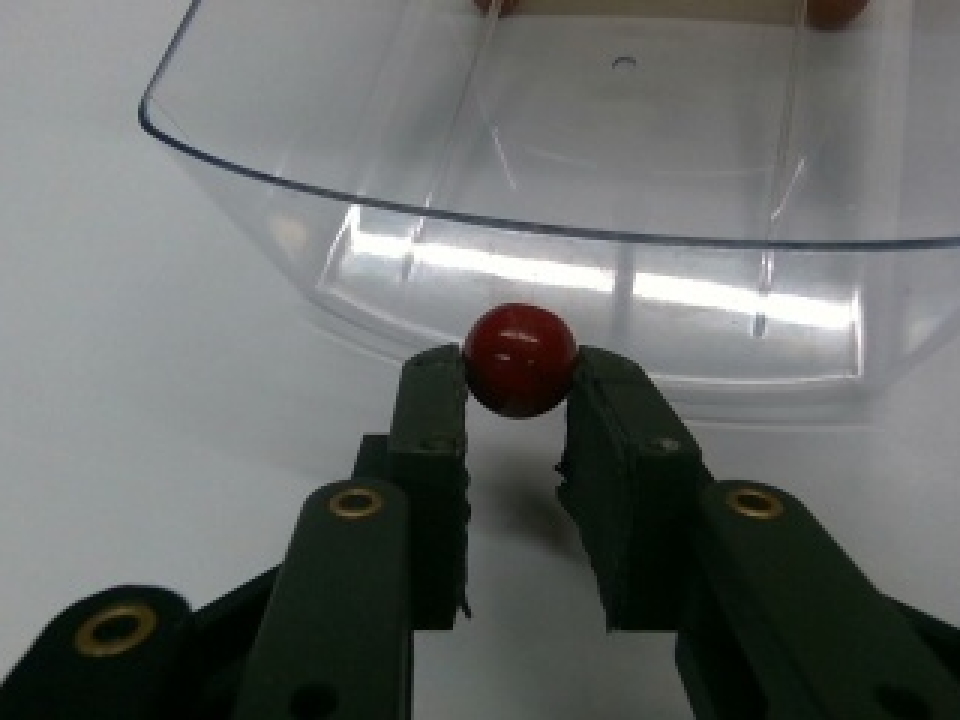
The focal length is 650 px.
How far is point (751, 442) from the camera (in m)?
0.118
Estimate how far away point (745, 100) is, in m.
0.164
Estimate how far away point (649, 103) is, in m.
0.169
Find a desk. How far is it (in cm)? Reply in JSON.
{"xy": [22, 373], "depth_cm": 15.6}
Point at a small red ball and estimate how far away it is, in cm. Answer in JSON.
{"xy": [520, 358], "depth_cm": 8.9}
